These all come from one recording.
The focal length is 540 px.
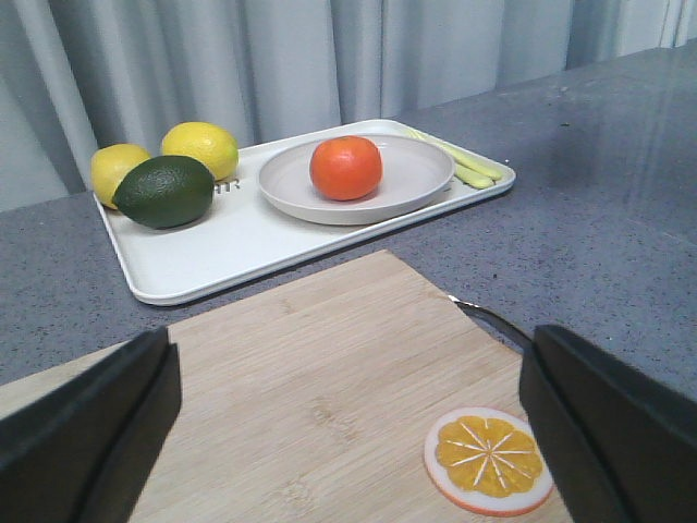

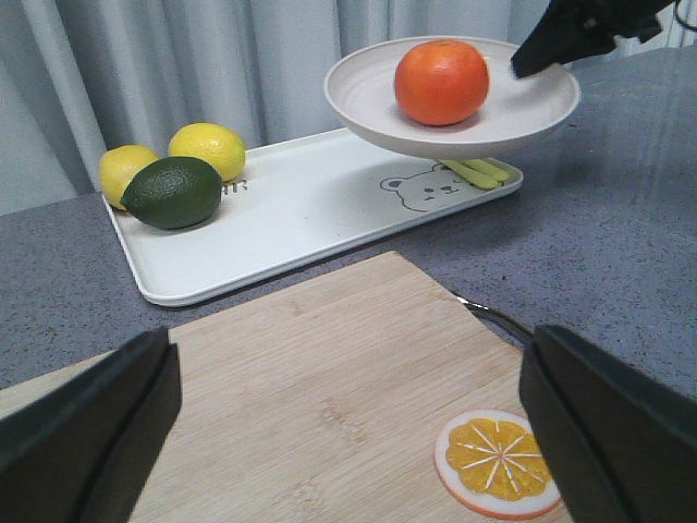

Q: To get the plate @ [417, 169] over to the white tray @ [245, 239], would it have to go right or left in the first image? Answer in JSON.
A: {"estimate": "left"}
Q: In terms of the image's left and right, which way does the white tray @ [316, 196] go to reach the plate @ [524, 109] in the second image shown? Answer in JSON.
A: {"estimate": "right"}
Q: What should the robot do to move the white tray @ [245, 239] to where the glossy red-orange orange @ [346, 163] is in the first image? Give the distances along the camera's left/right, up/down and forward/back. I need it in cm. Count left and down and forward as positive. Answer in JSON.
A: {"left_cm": -8.9, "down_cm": -7.0, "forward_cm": 1.4}
